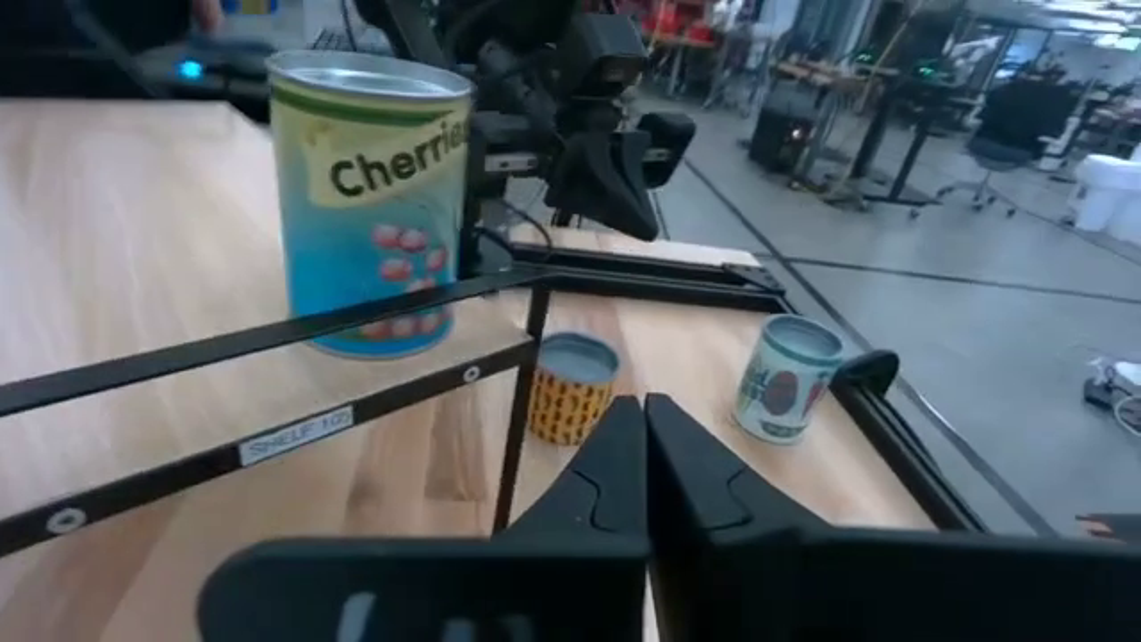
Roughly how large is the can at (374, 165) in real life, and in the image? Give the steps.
Real size ≈ 8.9 cm
Edge pixels: (368, 55), (382, 296)
Apparent size = √((382 − 368)² + (296 − 55)²) = 241 px
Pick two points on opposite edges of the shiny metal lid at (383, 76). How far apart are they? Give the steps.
Real size ≈ 6.7 cm
Edge pixels: (267, 66), (471, 84)
Apparent size = √((471 − 267)² + (84 − 66)²) = 205 px
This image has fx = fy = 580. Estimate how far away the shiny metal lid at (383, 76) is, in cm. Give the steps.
Depth = focal length × real size / apparent size = 580 × 6.7 / 205 = 19.0 cm
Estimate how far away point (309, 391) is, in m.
0.200
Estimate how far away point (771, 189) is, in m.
4.577
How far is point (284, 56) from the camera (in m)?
0.190
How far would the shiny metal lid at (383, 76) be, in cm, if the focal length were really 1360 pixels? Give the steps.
Depth = focal length × real size / apparent size = 1360 × 6.7 / 205 = 44.4 cm
